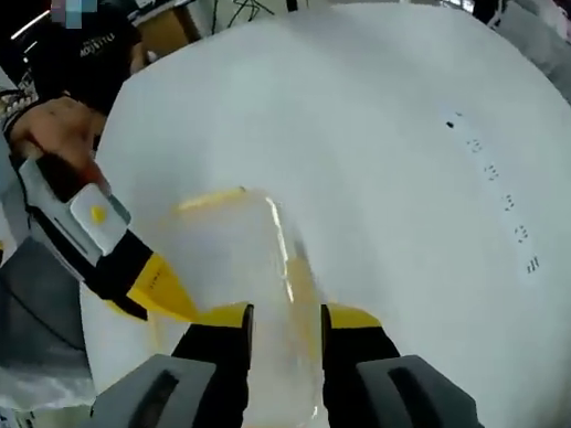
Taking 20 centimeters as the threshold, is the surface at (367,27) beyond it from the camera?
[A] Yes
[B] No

[A] Yes

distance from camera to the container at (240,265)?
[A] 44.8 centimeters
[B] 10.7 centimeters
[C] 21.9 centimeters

[C] 21.9 centimeters

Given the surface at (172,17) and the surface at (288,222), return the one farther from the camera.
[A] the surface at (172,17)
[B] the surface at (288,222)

[A] the surface at (172,17)

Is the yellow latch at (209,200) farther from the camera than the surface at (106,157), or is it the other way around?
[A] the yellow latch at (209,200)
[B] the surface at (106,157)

[B] the surface at (106,157)

